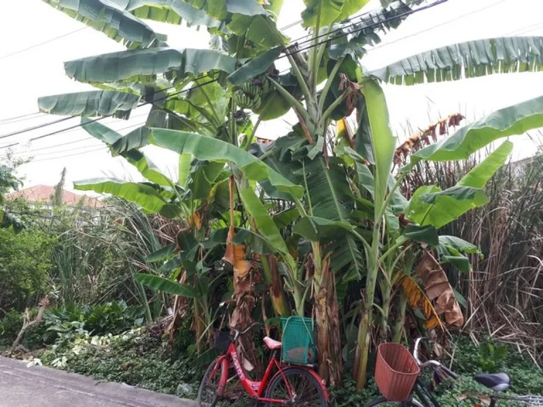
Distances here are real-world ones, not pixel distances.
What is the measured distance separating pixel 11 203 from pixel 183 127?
19.0 ft

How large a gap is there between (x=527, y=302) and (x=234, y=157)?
4833 mm

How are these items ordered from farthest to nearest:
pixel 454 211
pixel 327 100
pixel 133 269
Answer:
pixel 133 269 → pixel 327 100 → pixel 454 211

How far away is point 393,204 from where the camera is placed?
5473 mm

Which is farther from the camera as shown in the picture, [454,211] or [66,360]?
[66,360]

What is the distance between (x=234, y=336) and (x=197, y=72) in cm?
314

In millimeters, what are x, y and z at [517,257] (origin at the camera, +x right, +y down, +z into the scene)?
(3594, 793, 6629)

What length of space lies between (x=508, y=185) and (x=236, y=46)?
460cm

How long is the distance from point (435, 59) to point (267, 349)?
4.19 m

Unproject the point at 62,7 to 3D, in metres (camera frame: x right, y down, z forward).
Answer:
(-2.44, -2.30, 5.31)

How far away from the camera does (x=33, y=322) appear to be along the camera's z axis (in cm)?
841

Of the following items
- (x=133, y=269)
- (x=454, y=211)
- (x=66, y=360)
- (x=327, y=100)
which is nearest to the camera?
(x=454, y=211)

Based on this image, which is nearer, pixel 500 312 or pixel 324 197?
pixel 324 197

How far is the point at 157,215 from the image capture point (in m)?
9.53

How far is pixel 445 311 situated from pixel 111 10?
16.9 feet

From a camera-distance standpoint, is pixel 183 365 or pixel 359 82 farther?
pixel 183 365

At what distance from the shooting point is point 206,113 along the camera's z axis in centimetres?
672

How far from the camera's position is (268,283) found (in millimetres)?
5930

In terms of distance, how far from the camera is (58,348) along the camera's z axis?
8125mm

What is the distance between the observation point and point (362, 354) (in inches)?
201

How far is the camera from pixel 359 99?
5410 millimetres

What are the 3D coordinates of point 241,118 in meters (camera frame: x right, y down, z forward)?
(-0.43, -1.21, 6.48)

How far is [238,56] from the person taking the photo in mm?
6031
